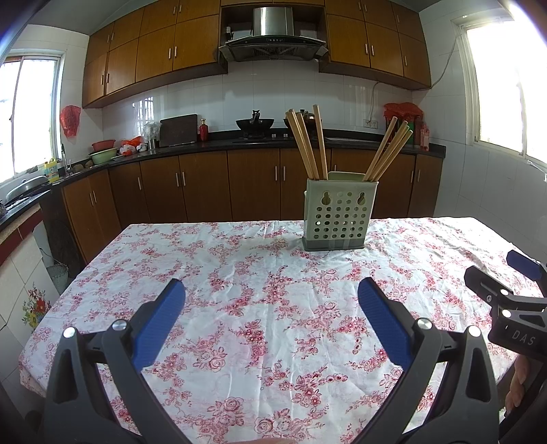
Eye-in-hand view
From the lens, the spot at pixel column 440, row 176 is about 145 cm away.
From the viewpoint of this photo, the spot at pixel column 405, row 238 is 43 cm away.
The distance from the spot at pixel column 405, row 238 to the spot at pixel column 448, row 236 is 16 cm.
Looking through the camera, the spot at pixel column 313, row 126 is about 152 cm away.
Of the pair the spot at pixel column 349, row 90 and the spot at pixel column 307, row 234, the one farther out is the spot at pixel column 349, row 90.
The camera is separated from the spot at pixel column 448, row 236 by 42 cm.
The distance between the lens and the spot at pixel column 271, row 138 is 150 cm.
